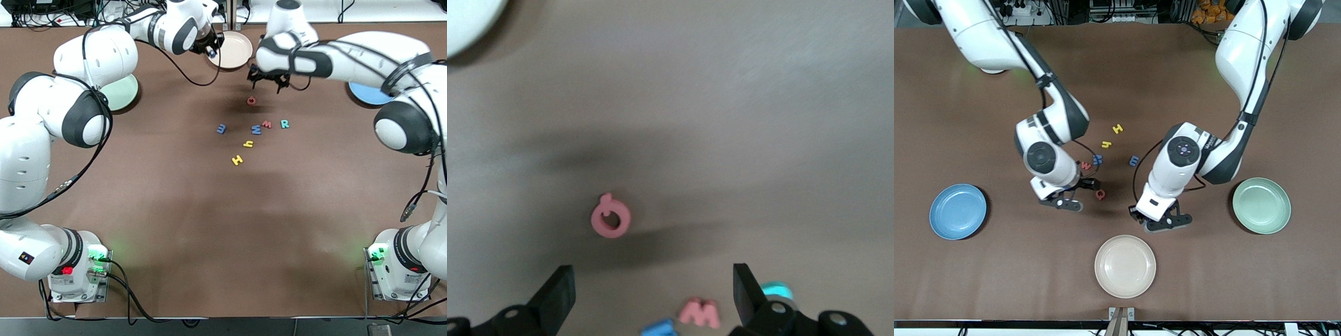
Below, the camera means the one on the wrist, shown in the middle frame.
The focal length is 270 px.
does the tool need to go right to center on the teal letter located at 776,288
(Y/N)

Y

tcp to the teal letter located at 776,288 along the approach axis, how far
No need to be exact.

6 cm

